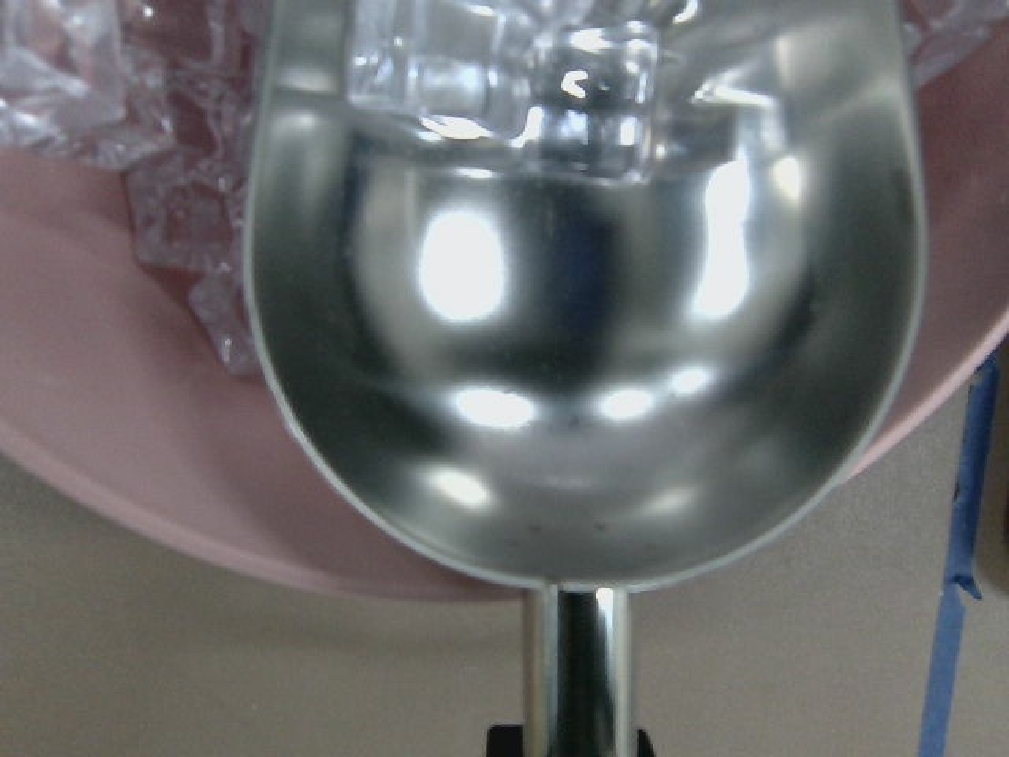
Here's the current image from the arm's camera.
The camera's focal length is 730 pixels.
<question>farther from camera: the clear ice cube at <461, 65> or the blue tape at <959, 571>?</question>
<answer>The blue tape</answer>
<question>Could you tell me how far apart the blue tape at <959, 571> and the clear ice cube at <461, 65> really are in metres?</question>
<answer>Approx. 0.227 m</answer>
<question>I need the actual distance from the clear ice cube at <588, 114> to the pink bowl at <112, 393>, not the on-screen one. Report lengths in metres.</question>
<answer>Approx. 0.092 m</answer>
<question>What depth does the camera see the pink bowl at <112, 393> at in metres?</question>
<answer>Approx. 0.121 m</answer>
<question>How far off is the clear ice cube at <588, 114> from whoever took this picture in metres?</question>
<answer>Approx. 0.122 m</answer>
